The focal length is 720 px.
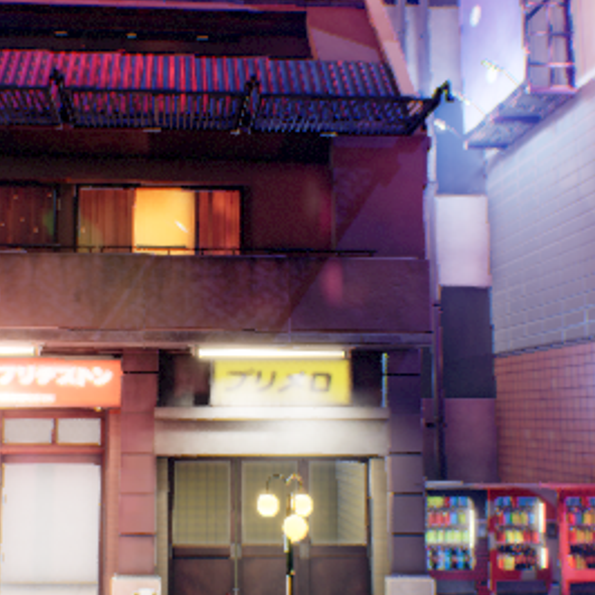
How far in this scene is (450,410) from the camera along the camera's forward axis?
53.8ft

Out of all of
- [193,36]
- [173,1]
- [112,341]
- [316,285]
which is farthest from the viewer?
[193,36]

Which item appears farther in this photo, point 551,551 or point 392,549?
point 551,551

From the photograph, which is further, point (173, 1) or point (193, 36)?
point (193, 36)

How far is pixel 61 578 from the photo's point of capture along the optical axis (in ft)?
42.2

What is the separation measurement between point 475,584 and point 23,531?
8.04 metres

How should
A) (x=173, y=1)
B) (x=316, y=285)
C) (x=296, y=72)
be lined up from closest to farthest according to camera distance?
(x=316, y=285) → (x=296, y=72) → (x=173, y=1)

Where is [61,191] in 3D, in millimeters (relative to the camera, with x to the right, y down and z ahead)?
(-3841, -1693, 11148)

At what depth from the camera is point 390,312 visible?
33.9 feet

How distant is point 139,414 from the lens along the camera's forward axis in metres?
10.3

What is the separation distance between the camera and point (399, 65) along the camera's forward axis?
11.9 metres

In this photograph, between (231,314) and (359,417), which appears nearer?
(231,314)

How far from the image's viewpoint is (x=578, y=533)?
39.4ft

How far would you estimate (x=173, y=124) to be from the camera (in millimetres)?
10305

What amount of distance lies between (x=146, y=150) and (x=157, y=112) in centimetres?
155

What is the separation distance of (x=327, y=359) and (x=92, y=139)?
4848 millimetres

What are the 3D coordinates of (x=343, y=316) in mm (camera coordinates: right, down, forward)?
(564, 288, 10182)

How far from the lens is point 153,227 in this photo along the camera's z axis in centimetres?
1186

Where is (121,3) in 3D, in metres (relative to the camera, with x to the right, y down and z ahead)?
(-3.18, -5.18, 12.54)

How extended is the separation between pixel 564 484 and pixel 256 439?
546 cm

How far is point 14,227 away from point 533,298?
10.1m

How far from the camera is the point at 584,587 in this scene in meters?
11.8

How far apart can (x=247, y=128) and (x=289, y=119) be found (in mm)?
751
